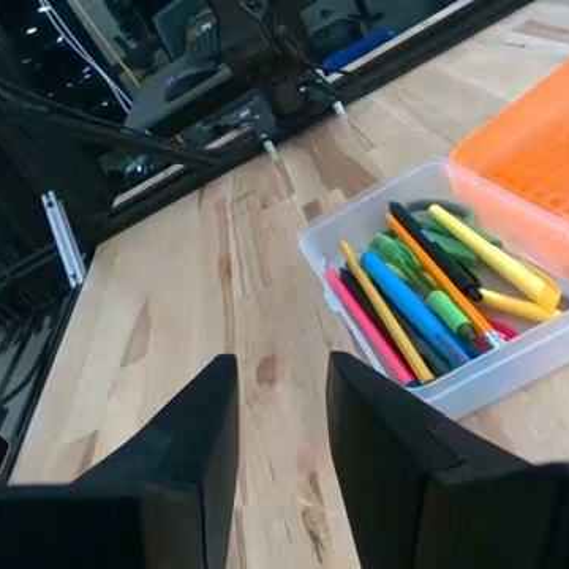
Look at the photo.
Along the approach axis only, how far from the fingertips to the box at pixel (474, 301) in centimetres? 18.7 centimetres.
With respect to the gripper, is the box at pixel (474, 301) located on the left or on the right? Right.
